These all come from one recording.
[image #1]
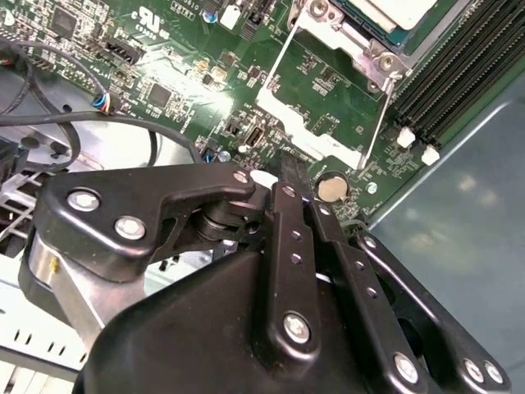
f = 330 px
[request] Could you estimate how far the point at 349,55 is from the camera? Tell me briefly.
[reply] About 0.166 m.
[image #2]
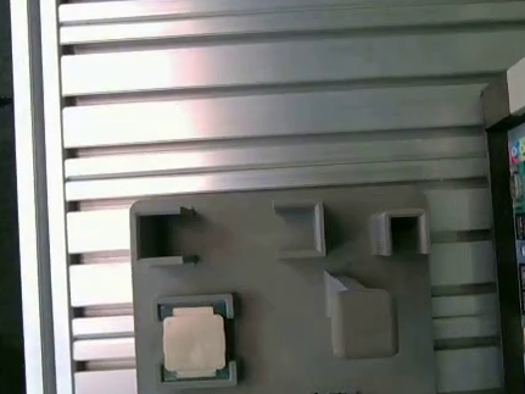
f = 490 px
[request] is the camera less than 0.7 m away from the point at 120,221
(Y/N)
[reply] Y
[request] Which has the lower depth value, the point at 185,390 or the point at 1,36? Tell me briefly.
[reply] The point at 185,390, it seems.
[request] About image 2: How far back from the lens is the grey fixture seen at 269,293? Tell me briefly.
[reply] About 0.350 m.
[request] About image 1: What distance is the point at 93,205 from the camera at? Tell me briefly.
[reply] Depth: 0.071 m.
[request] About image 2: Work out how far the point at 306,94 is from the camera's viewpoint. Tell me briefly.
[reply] About 0.368 m from the camera.
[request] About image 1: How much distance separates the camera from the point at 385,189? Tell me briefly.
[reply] It's 0.221 m away.
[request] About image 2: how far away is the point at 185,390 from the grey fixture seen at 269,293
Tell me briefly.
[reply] 0.093 m
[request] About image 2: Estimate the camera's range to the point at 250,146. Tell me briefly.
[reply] Around 0.368 m.
